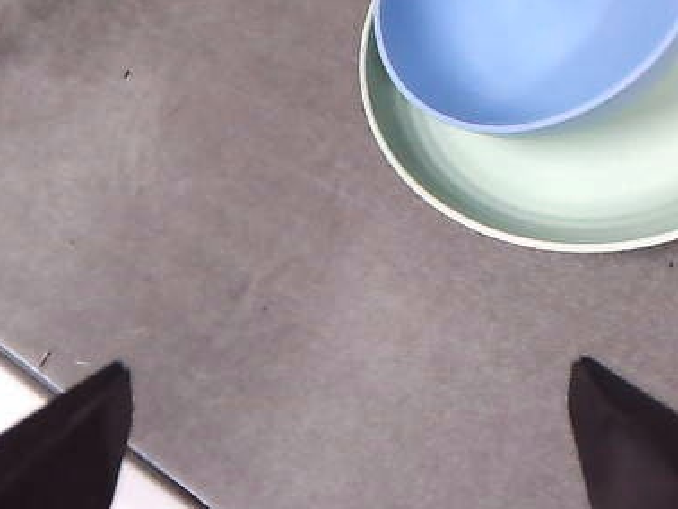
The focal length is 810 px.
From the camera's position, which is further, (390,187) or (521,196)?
(390,187)

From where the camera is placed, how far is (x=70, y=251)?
0.416 m

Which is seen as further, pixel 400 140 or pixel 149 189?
pixel 149 189

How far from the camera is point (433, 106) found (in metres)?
0.328

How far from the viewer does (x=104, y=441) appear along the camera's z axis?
4.45 inches

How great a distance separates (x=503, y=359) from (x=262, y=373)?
105 mm

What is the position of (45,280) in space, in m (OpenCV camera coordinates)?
(-0.149, 0.013, 0.416)

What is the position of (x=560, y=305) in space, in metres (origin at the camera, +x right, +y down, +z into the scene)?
(0.089, 0.020, 0.327)

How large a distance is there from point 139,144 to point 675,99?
10.33 inches

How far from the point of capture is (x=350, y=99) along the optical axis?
1.278 ft

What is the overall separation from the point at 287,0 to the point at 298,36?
0.082 feet

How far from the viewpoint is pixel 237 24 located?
0.427 metres

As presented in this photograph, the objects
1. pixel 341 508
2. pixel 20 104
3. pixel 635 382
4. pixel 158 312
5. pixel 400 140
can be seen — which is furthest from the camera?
pixel 20 104

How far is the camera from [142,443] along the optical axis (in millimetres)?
369

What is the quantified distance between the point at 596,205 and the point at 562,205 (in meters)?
0.014

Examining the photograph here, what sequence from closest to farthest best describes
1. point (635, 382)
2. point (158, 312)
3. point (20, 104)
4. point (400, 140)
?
point (635, 382) → point (400, 140) → point (158, 312) → point (20, 104)

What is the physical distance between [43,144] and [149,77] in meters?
0.070

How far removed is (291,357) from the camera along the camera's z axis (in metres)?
0.358

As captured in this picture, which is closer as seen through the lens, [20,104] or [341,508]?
[341,508]

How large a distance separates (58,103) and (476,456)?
298mm

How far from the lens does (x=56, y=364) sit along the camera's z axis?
398 millimetres

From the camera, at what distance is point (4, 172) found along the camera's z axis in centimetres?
44.9

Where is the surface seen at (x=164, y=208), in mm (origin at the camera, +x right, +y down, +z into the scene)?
(-88, -23, 406)
